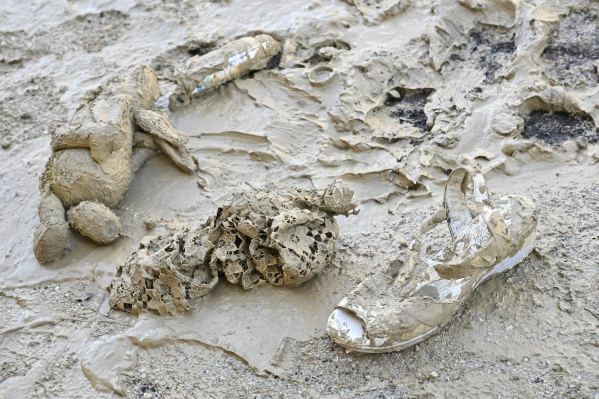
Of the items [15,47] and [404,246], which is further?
[15,47]

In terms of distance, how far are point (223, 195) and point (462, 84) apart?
201 centimetres

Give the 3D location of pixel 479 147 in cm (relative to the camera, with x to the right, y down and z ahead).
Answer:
(122, -35, 404)

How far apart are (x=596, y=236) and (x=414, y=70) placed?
2115 millimetres

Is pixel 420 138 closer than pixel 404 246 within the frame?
No

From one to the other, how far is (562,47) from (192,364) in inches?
140

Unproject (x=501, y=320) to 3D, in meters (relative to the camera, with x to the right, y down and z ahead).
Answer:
(0.99, 0.60, 2.93)

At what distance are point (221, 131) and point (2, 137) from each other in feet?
6.33

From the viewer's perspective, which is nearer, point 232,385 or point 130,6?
point 232,385

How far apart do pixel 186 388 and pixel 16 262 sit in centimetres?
174

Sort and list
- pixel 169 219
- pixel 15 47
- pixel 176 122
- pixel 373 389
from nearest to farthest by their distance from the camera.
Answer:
pixel 373 389 → pixel 169 219 → pixel 176 122 → pixel 15 47

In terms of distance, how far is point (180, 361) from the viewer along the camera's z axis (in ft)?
10.5

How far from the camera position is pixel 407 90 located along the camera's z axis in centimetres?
468

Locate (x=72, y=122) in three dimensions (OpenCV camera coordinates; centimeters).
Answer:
(-166, -57, 438)

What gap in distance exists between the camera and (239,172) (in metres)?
4.41

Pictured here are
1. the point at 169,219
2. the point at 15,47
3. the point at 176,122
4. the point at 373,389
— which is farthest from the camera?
the point at 15,47

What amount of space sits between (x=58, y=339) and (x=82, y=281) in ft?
1.58

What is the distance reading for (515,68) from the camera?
14.4ft

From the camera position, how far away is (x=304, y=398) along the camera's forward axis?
9.52ft

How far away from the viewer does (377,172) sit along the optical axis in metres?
4.10

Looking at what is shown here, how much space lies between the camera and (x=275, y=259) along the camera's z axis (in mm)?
3344

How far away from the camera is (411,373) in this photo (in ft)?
9.39

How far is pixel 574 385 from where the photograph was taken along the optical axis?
2615 mm
